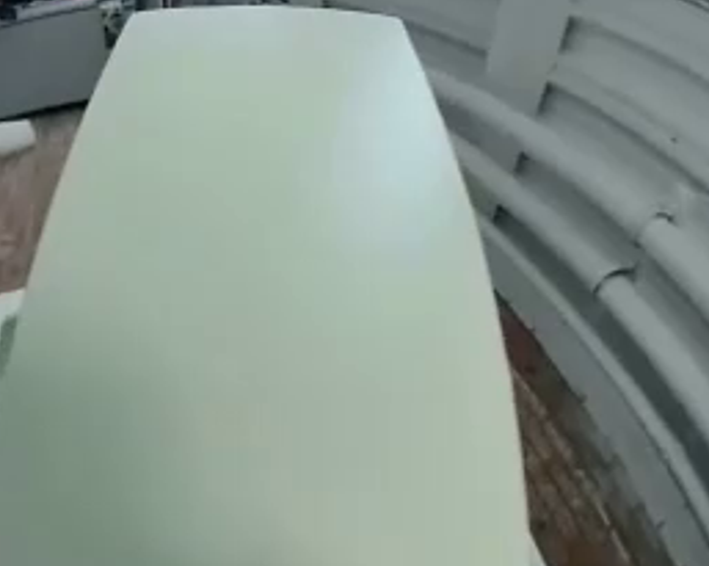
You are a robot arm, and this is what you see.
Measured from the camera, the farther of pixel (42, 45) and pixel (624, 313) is pixel (42, 45).
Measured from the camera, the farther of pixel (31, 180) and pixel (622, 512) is pixel (31, 180).
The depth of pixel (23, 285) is 0.956 m.
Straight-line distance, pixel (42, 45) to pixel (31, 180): 0.992 m.
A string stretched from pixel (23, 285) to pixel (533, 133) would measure 1.458 m.
